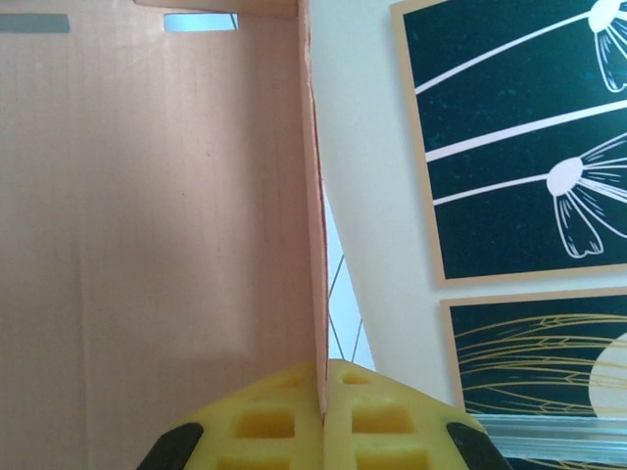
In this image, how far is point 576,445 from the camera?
1.763 feet

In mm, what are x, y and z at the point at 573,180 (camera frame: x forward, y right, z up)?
(402, 273, 61)

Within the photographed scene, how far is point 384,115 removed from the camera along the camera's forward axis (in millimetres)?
416

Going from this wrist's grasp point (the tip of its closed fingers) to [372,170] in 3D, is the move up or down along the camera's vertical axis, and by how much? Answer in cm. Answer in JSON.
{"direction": "up", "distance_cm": 11.3}

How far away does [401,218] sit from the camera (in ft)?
1.538

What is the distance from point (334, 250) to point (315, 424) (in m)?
0.380

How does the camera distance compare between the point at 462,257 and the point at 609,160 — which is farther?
the point at 462,257

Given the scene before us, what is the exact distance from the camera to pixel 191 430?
62 millimetres

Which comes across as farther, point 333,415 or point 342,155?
point 342,155

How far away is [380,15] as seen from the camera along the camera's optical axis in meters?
0.373

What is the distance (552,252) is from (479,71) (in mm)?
222

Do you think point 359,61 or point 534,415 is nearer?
point 359,61

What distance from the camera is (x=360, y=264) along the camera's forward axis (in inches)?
19.79

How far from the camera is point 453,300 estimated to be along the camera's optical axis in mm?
506

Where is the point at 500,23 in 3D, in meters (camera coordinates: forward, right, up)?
(0.354, 0.173, 0.200)

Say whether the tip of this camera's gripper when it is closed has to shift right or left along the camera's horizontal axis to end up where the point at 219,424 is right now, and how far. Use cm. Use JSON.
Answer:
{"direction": "left", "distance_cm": 1.8}

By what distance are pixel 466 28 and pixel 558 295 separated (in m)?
0.326

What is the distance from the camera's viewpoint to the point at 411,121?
1.357 feet

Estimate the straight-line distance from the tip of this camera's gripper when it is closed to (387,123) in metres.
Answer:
0.372

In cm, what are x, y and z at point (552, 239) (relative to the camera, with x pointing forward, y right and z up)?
(43.7, 27.2, 0.0)

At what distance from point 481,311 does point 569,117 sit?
252 mm

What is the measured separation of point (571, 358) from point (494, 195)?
10.27 inches

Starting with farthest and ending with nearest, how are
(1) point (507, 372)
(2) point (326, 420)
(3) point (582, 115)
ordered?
(1) point (507, 372), (3) point (582, 115), (2) point (326, 420)

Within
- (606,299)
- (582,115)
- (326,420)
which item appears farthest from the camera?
(606,299)

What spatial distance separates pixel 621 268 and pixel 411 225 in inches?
9.36

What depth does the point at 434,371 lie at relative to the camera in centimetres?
57.1

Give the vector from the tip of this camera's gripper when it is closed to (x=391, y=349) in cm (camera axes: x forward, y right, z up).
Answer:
(46.9, 11.2, -12.6)
